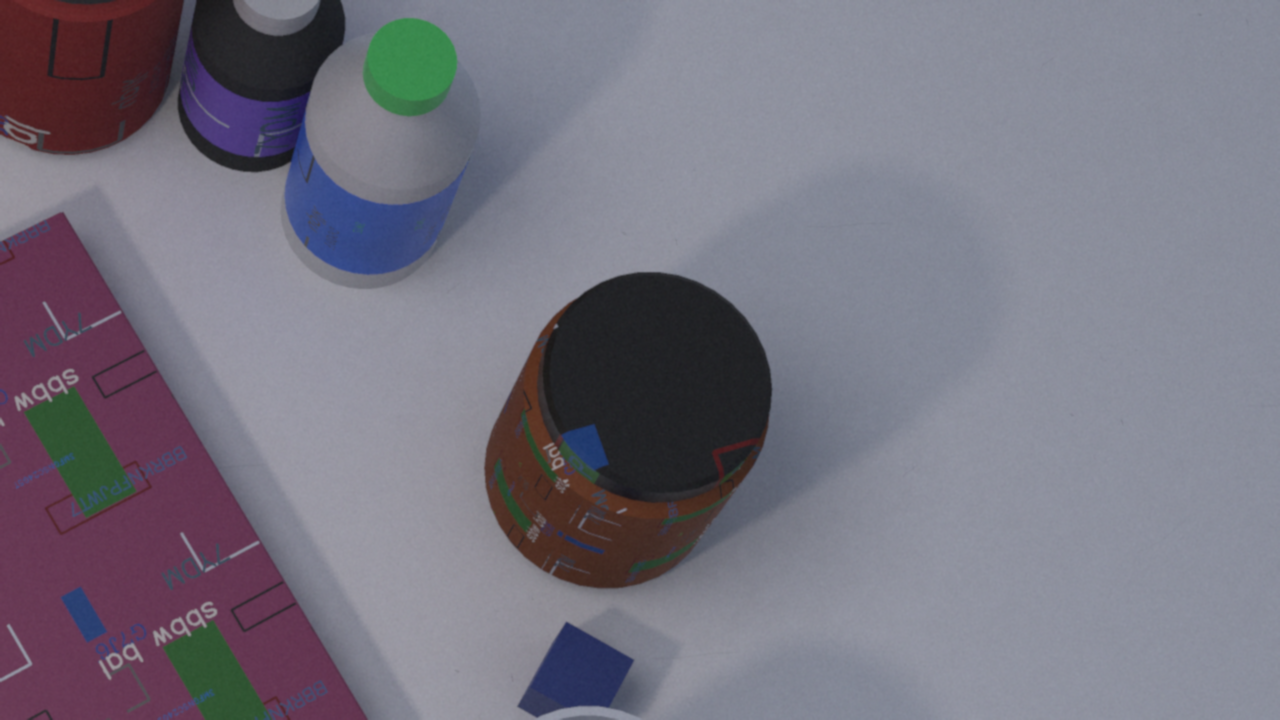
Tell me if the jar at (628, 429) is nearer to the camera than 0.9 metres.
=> nope
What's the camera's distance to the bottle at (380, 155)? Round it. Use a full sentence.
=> The range from the camera to the bottle at (380, 155) is 1.2 metres.
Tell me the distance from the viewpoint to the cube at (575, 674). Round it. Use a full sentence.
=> In this image, the depth of the cube at (575, 674) is roughly 1.3 metres.
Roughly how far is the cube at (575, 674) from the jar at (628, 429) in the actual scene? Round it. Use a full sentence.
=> The direct distance between the cube at (575, 674) and the jar at (628, 429) works out to 0.1 metres.
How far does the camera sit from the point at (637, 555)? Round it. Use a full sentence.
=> The photo places the point at (637, 555) at a depth of 1.3 metres.
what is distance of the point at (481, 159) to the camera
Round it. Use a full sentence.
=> Seen from the camera, the point at (481, 159) lies at a depth of 1.3 metres.
